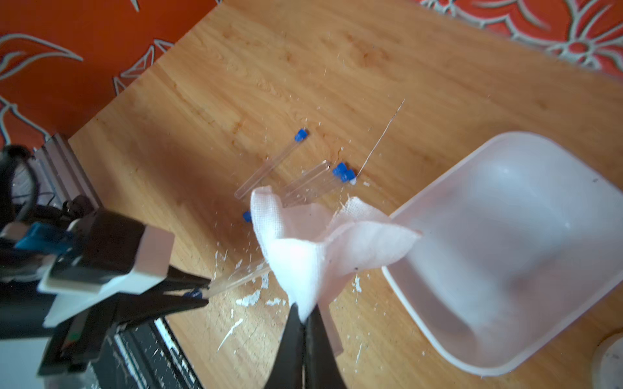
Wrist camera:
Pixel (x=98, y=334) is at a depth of 16.7 cm.
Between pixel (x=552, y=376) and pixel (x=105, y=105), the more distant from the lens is pixel (x=105, y=105).
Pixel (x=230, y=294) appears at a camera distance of 32.9 cm.
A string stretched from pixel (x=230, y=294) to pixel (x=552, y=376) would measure 39.5 cm.
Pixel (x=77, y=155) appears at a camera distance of 48.8 cm.
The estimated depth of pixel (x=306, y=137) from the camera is 39.4 cm.
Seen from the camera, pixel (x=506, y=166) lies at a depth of 30.7 cm.
